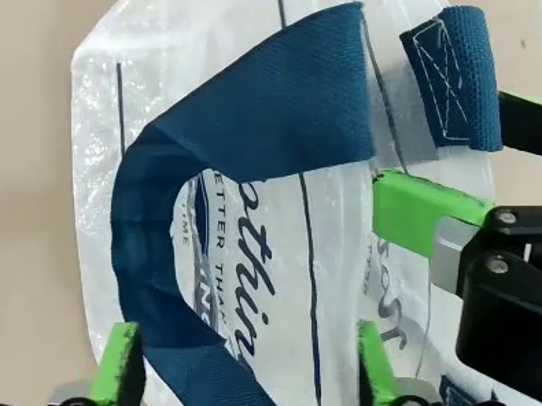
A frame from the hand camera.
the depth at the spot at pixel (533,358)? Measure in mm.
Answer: 99 millimetres
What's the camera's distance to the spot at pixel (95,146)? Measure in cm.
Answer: 32.1 centimetres
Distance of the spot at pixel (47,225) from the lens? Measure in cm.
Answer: 33.2 centimetres
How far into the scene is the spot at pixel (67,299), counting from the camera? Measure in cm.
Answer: 34.4 centimetres
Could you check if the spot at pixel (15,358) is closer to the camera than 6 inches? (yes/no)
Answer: no
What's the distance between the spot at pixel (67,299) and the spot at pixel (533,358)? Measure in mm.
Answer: 325 millimetres
